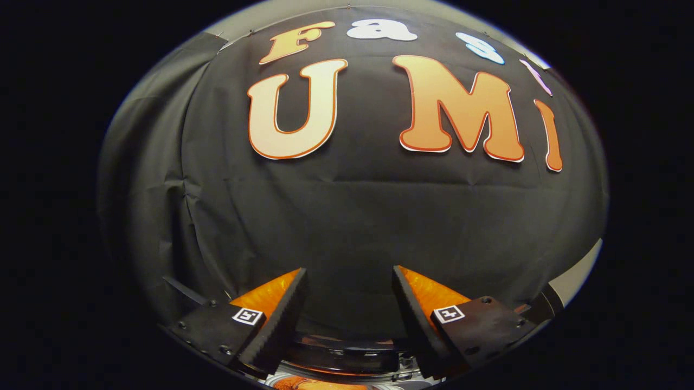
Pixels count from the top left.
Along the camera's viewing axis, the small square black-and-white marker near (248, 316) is 0.061 metres out.
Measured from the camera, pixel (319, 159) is 0.342 metres away.
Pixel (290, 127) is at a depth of 0.337 metres.
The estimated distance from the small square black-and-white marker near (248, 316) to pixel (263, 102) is 0.474 metres.
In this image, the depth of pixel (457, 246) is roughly 0.334 metres.
